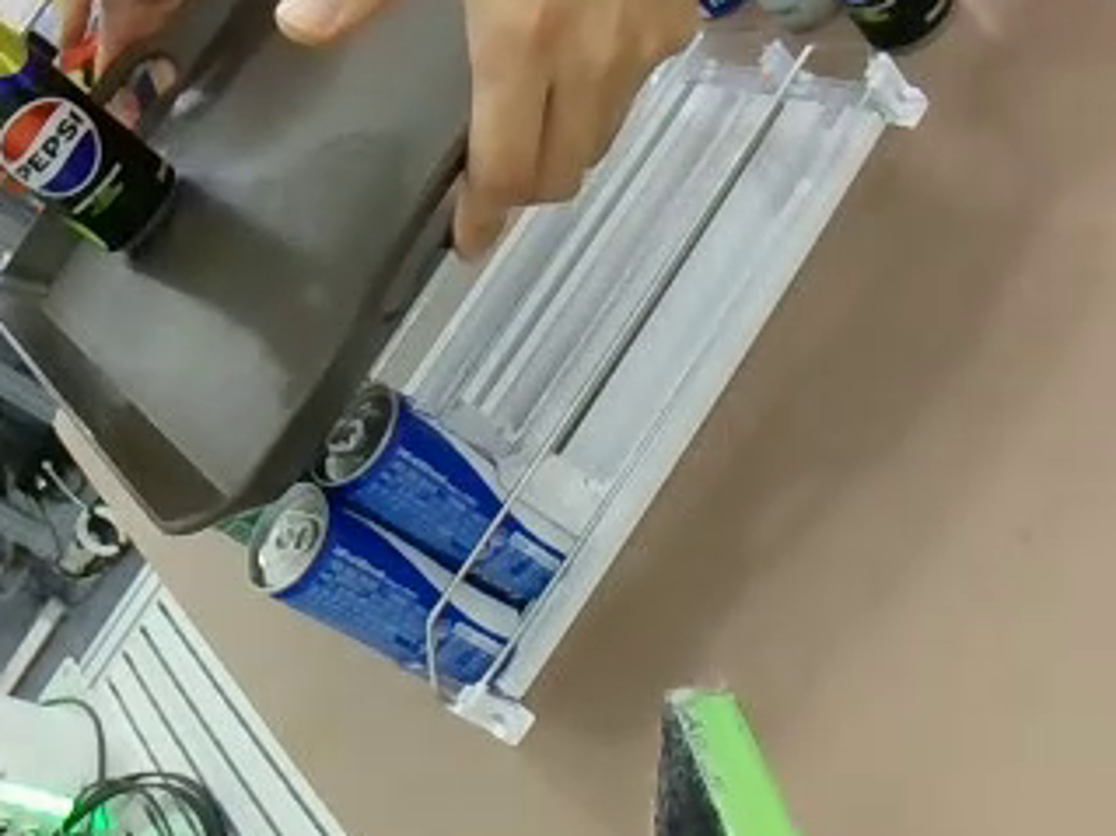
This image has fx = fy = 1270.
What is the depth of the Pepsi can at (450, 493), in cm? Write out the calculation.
Actual size ≈ 4.8 cm
Opposite edges: (410, 545), (477, 459)
Size in the image = √((477 - 410)² + (545 - 459)²) = 109 px
Distance = focal length · actual size / size in the image = 1270 · 4.8 / 109 = 55.9 cm
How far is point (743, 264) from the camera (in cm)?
62.4
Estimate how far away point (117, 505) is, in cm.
100.9
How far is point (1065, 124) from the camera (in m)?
0.52
